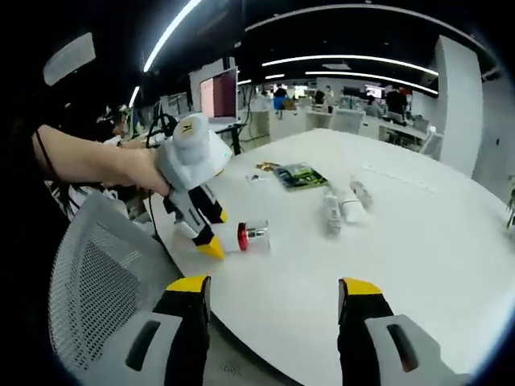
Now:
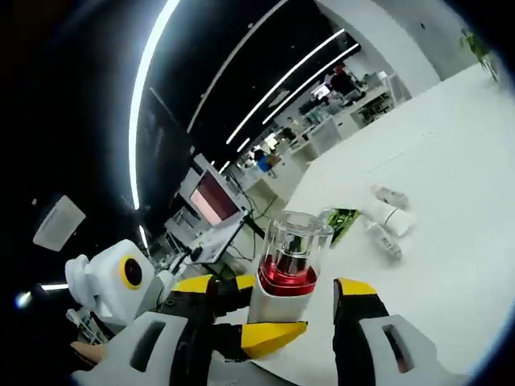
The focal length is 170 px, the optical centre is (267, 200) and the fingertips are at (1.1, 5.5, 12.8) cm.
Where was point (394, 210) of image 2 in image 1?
[356, 200]
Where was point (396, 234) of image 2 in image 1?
[345, 217]
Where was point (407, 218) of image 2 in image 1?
[362, 214]
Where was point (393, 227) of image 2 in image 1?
[346, 211]
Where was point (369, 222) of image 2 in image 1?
[330, 193]
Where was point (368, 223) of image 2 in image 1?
[329, 193]
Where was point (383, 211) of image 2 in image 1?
[346, 195]
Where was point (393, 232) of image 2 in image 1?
[344, 214]
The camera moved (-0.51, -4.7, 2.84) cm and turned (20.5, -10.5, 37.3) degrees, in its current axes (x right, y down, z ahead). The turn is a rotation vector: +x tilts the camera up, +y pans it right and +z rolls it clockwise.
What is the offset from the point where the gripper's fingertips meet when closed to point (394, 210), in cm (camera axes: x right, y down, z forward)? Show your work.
Same point in image 1: (356, 200)
Lens distortion: too large to triangulate
Depth by eye ≈ 24.7 cm
Right of the camera ≈ 23.3 cm
Down from the camera ≈ 1.9 cm
Offset = (right, down, depth) - fingertips = (23.3, 1.9, 24.7) - (1.1, 5.5, 12.8) = (22.2, -3.6, 11.9) cm
Between the fingers? no
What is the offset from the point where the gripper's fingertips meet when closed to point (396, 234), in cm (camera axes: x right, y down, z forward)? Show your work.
Same point in image 1: (345, 217)
Lens distortion: too large to triangulate
Depth by eye ≈ 22.4 cm
Right of the camera ≈ 21.9 cm
Down from the camera ≈ 5.8 cm
Offset = (right, down, depth) - fingertips = (21.9, 5.8, 22.4) - (1.1, 5.5, 12.8) = (20.8, 0.3, 9.6) cm
Between the fingers? no
